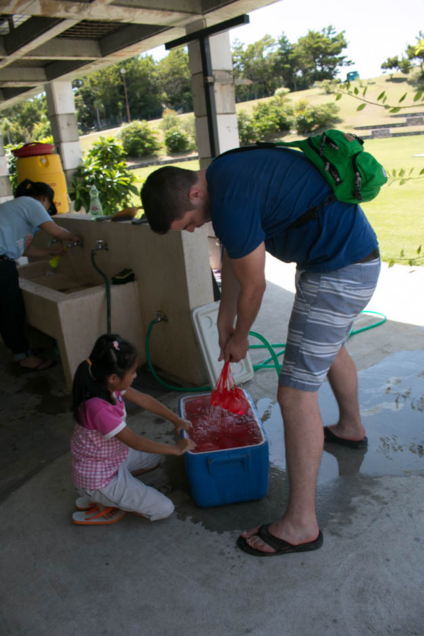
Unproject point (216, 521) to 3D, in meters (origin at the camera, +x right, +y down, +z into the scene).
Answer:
(0.02, 0.85, 2.03)

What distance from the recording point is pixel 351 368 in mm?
2354

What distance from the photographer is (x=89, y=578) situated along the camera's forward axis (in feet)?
5.88

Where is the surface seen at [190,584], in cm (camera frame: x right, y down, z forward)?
(-8, 94, 171)

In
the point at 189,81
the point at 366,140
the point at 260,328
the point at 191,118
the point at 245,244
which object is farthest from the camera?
the point at 189,81

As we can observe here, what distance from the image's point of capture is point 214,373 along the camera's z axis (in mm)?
3053

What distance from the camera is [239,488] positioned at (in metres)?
2.08

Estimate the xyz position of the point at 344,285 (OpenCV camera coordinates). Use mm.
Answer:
(494, -120, 1809)

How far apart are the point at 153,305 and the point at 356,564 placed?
2211 millimetres

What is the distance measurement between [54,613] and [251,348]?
237 centimetres

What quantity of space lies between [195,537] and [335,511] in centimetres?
58

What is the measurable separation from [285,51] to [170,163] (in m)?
31.0

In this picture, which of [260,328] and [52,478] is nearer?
[52,478]

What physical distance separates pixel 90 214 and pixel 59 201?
3237mm

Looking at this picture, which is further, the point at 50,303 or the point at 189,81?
the point at 189,81

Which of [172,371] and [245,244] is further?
[172,371]

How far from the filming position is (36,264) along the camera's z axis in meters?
4.82

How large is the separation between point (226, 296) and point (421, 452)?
1.21m

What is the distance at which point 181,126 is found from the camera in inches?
1486

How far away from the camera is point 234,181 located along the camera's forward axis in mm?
1624

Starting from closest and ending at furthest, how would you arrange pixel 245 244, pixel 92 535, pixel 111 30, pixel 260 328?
pixel 245 244 → pixel 92 535 → pixel 260 328 → pixel 111 30

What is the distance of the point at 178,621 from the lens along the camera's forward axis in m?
1.58

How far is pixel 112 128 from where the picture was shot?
51.6 metres
